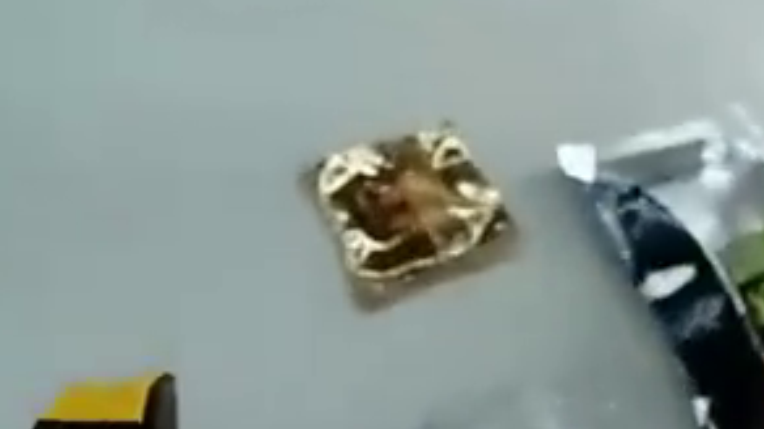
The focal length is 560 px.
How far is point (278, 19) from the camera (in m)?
0.27
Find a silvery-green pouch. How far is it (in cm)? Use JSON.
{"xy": [744, 260], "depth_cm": 19.6}
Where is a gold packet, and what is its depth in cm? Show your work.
Location: (406, 213)
Endpoints: (332, 227), (486, 176)
Size in the image = √((486 − 332)² + (227 − 176)²) = 162 px
Actual size ≈ 6.3 cm
Depth = focal length × actual size ÷ size in the image = 560 × 6.3 ÷ 162 = 21.8 cm
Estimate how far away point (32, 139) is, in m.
0.20
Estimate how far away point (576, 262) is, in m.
0.20
